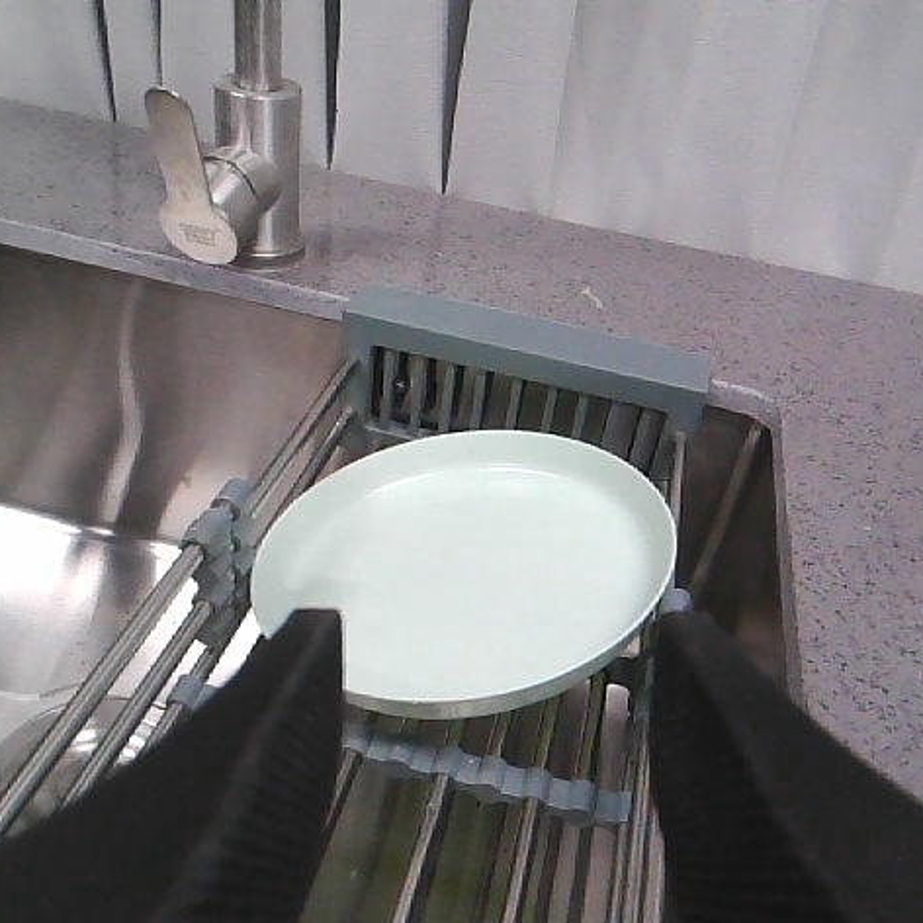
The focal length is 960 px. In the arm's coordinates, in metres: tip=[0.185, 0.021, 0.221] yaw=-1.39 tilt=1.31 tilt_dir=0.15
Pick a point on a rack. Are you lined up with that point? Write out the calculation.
Rack: at (527, 360)
Spot straight below the gripper: below the image
Error right in the image: about 0.033 m
Error up in the image: about 0.350 m
Image right, in the arm's axes = (cos(yaw), sin(yaw)) = (cos(-1.39), sin(-1.39)) = (0.180, -0.984)
Image up, in the arm's axes = (-sin(yaw), cos(yaw)) = (0.984, 0.180)
Move = error right * image right + error up * image up = 0.033 * (0.180, -0.984) + 0.350 * (0.984, 0.180) = (0.350, 0.031) m
New position = tip + move = (0.185, 0.021) + (0.350, 0.031) = (0.535, 0.052) m
Length of the move = sqrt(0.350^2 + 0.031^2) = 0.351 m
Lined up (within 0.02 m)? 0.351 >= 0.02, so no
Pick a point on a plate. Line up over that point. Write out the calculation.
Plate: at (470, 568)
Spot straight below the gripper: below the image
Error right in the image: about 0.013 m
Error up in the image: about 0.240 m
Image right, in the arm's axes = (cos(yaw), sin(yaw)) = (cos(-1.39), sin(-1.39)) = (0.180, -0.984)
Image up, in the arm's axes = (-sin(yaw), cos(yaw)) = (0.984, 0.180)
Move = error right * image right + error up * image up = 0.013 * (0.180, -0.984) + 0.240 * (0.984, 0.180) = (0.238, 0.030) m
New position = tip + move = (0.185, 0.021) + (0.238, 0.030) = (0.423, 0.051) m
Length of the move = sqrt(0.238^2 + 0.030^2) = 0.240 m
Already lined up (within 0.02 m)? 0.240 >= 0.02, so no
